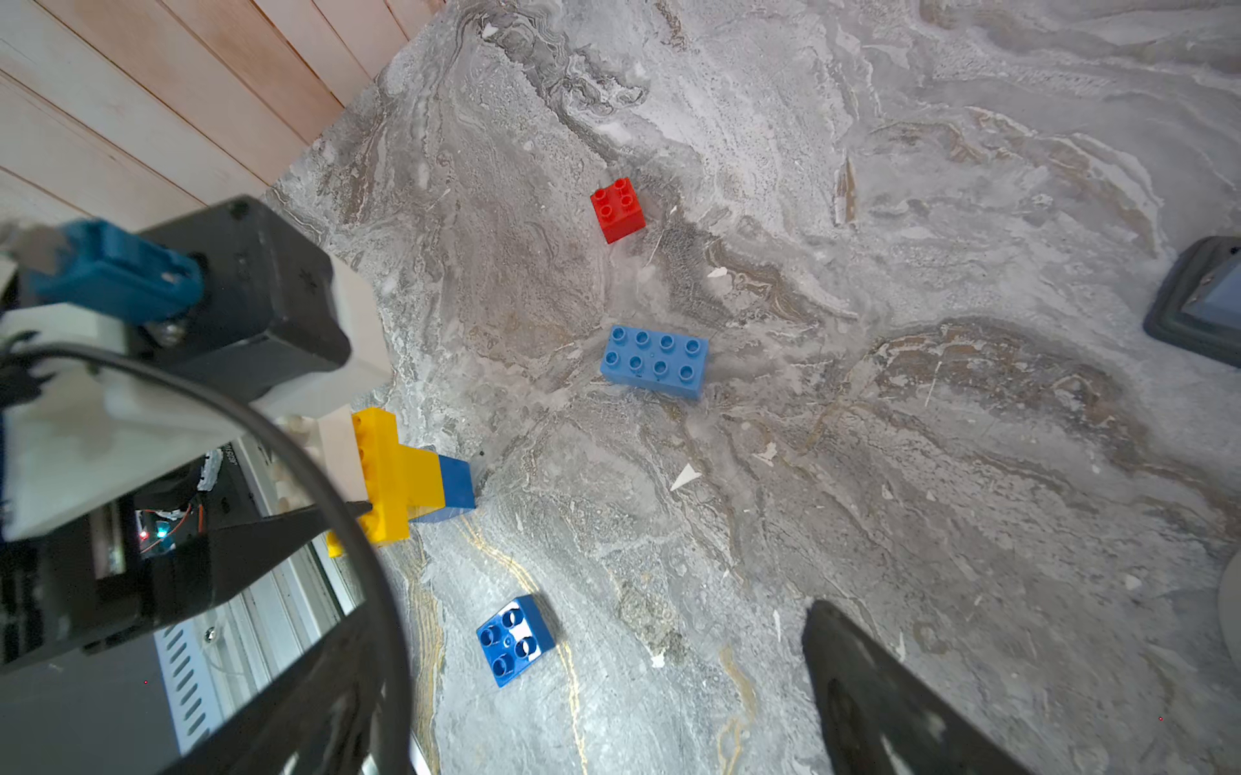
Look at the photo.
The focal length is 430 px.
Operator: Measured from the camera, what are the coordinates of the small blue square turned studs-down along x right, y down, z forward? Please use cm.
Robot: (-4.7, 14.0, 25.0)
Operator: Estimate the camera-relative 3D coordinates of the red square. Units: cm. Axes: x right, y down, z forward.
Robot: (1.5, -12.2, 32.4)
